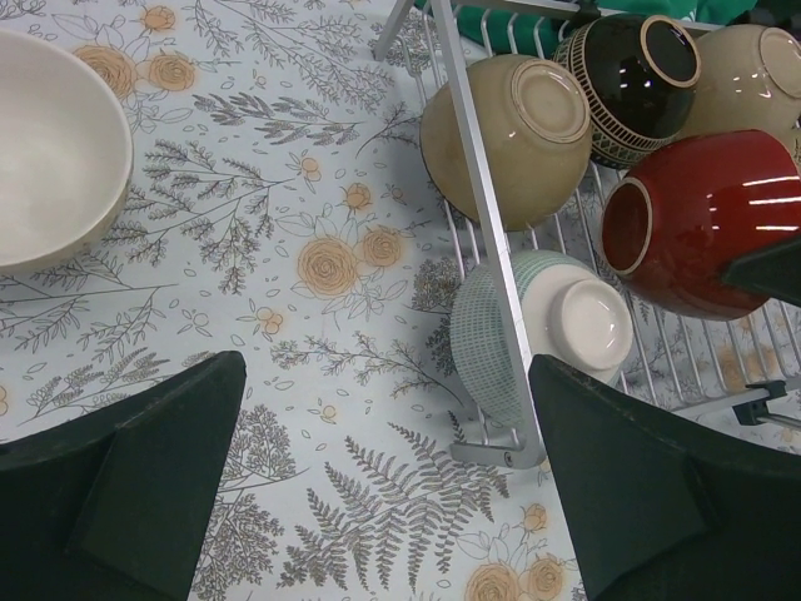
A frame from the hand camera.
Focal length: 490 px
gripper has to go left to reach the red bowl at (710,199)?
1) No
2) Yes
1)

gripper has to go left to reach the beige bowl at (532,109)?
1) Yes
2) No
2)

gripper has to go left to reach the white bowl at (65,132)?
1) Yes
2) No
1)

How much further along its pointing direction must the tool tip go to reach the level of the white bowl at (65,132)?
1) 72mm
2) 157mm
2)

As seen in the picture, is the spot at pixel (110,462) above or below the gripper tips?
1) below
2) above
1)

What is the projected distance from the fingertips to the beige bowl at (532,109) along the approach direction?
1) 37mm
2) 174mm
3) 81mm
2)

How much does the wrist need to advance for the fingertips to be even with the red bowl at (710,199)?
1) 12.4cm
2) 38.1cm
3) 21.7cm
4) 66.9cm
1)

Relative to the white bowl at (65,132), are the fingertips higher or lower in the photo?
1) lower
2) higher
1)

